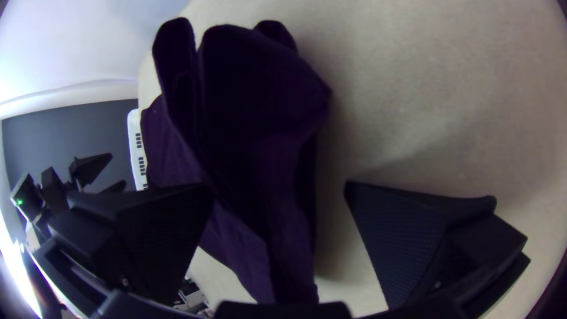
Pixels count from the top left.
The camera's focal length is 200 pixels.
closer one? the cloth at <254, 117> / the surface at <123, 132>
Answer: the cloth at <254, 117>
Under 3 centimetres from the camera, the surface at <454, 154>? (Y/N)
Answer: N
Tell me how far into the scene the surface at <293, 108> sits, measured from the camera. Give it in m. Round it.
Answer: 0.09 metres
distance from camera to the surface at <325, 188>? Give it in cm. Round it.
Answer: 12 centimetres
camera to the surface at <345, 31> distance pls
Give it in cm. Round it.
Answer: 10 centimetres
